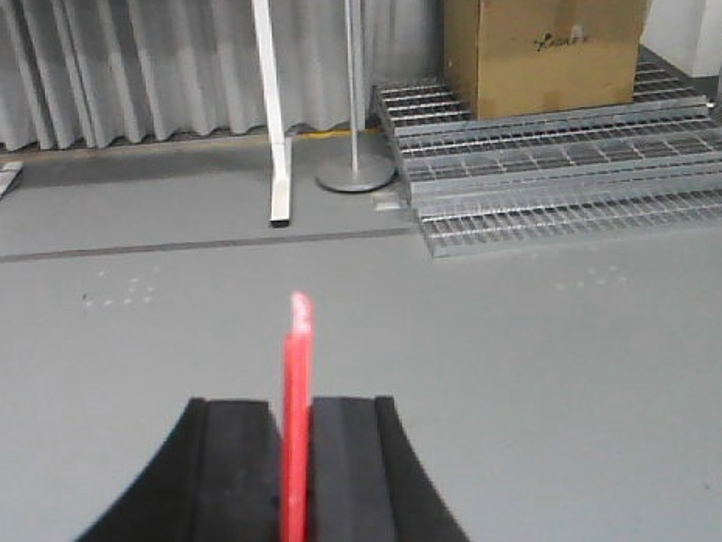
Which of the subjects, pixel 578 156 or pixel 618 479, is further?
pixel 578 156

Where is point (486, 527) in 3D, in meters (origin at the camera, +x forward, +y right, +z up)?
(1.358, 0.214, -0.441)

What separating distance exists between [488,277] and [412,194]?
1.197 feet

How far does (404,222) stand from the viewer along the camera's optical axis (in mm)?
2310

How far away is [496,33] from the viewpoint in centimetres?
226.5

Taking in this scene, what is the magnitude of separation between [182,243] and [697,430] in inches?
56.42

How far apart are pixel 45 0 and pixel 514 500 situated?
7.444 ft

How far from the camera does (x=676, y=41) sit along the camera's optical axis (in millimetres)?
3015

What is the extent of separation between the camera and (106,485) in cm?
145.9

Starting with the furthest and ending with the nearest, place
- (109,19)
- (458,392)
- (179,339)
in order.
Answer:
(109,19) > (179,339) > (458,392)

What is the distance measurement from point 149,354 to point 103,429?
25.6cm

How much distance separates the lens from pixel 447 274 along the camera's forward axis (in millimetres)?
2054

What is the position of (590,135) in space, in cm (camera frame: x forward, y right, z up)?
(241.2, 69.8, 41.4)

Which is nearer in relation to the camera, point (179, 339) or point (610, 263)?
point (179, 339)

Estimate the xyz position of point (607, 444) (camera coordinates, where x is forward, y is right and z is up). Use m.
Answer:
(1.516, 0.465, -0.330)

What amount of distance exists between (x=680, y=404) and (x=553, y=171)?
2.811 feet

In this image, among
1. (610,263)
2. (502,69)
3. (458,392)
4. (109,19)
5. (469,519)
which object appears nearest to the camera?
(469,519)

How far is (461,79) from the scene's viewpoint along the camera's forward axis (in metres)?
2.535

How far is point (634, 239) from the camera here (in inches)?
85.19

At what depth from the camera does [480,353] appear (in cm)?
176.7

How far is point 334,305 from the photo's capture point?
1.952 metres

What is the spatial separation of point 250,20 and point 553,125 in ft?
3.677
